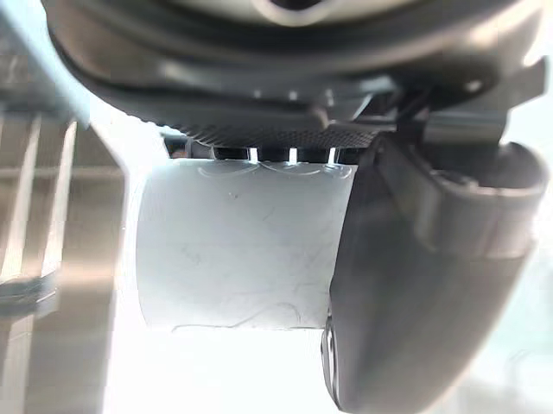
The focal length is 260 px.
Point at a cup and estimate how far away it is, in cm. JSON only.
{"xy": [238, 245], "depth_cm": 7.6}
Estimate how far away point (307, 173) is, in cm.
8.6
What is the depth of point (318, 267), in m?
0.07
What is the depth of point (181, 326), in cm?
7.9
